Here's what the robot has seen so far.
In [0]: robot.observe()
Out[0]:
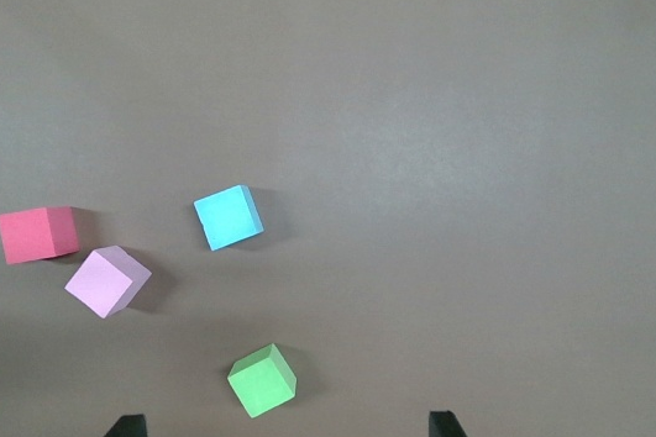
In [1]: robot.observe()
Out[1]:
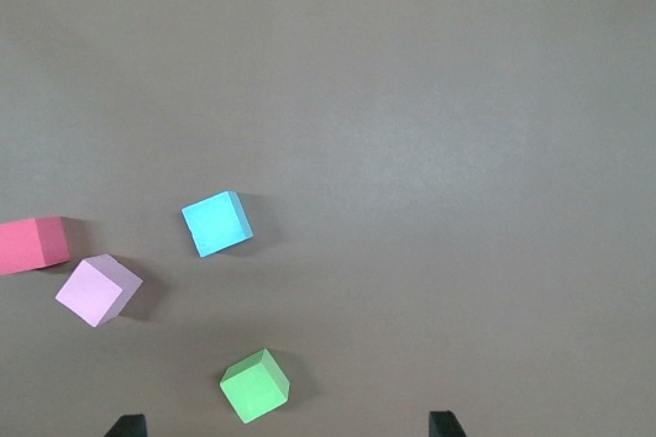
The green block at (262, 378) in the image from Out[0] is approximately 7 cm in width.
